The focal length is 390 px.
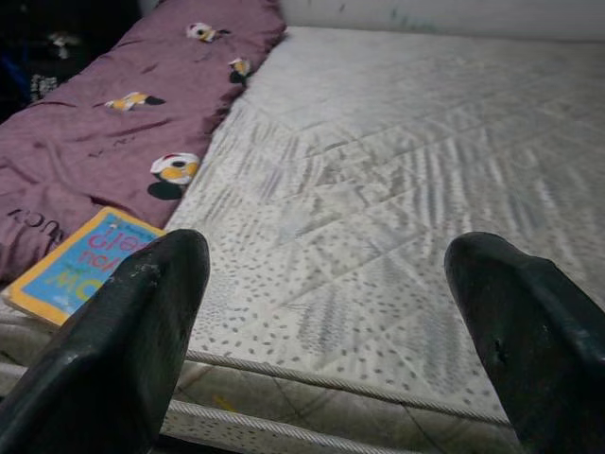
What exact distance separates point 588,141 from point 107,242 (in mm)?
958

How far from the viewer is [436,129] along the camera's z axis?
2.816ft

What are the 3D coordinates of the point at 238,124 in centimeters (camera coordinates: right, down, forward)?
(-15.1, -23.5, 87.5)

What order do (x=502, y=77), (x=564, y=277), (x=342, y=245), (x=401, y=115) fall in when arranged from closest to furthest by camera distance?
(x=564, y=277) → (x=342, y=245) → (x=401, y=115) → (x=502, y=77)

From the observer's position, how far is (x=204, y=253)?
4.06 inches

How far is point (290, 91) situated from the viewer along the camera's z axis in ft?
3.296

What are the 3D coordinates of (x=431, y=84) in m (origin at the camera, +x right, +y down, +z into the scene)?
(0.343, -0.389, 1.043)

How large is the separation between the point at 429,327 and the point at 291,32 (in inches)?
48.25

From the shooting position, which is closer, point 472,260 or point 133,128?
point 472,260

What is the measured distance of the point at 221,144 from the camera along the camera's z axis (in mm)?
812

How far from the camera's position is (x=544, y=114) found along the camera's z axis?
3.000 ft

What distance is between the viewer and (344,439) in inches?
17.11

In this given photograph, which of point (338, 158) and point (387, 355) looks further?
point (338, 158)

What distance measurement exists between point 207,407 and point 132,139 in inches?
21.88

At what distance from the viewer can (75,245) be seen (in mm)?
530

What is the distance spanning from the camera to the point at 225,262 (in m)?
0.564

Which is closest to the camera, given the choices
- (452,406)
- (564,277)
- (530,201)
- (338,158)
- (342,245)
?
(564,277)

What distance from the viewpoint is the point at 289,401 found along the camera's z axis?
1.422 ft

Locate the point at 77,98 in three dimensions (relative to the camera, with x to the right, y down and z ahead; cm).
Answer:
(-55.5, -31.6, 93.6)

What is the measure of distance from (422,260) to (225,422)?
340mm

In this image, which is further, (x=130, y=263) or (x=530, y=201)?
(x=530, y=201)

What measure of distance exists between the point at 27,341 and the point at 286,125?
62.0 cm

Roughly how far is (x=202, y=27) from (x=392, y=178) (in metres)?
0.916
